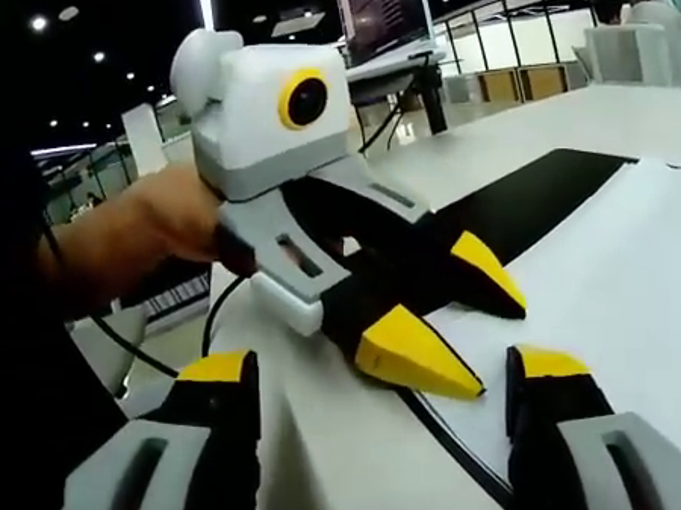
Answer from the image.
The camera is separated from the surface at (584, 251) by 5.7 in.
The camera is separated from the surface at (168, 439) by 2.3 in.
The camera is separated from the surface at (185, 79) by 4.5 in.
